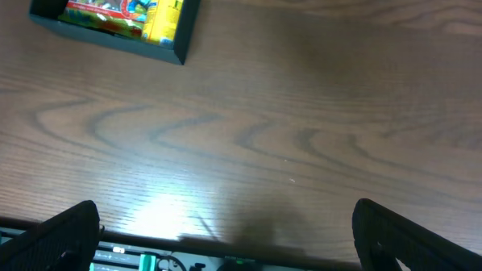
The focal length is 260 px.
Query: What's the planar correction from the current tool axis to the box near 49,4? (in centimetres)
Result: left by 25.3 cm / up by 7.4 cm
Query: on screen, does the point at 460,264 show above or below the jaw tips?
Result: below
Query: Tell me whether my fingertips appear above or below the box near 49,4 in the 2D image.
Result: below
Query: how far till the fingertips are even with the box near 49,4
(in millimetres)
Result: approx. 342 mm
